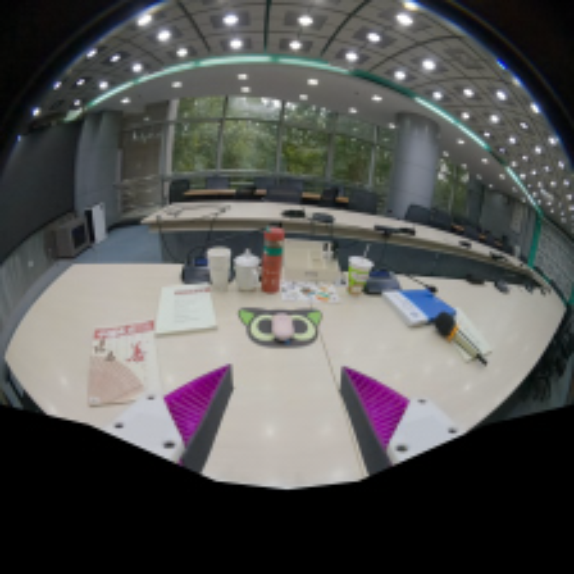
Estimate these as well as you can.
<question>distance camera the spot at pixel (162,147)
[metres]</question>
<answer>I'd estimate 3.769 metres.</answer>
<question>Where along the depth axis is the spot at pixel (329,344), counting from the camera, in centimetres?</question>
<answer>Looks like 58.1 centimetres.</answer>
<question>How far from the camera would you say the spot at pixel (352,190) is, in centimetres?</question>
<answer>Approximately 329.2 centimetres.</answer>
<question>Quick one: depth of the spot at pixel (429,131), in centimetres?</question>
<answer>286.0 centimetres from the camera.</answer>
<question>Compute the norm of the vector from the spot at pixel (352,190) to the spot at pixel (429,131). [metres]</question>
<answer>I get 2.328 metres.</answer>
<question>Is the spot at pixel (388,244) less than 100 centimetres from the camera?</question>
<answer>no</answer>
